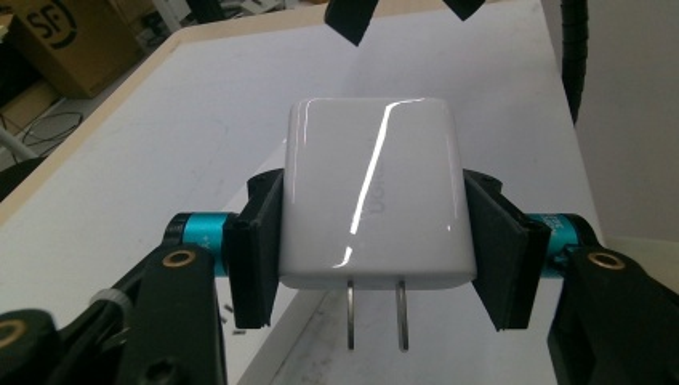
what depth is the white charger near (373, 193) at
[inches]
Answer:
3.1 inches
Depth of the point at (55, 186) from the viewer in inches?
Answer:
14.4 inches
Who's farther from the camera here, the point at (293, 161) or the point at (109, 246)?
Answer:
The point at (109, 246)
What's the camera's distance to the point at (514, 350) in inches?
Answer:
6.7 inches
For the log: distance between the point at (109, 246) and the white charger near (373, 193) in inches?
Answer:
11.5 inches
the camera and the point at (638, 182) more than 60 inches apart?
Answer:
No
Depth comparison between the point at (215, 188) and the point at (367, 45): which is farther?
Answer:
The point at (367, 45)
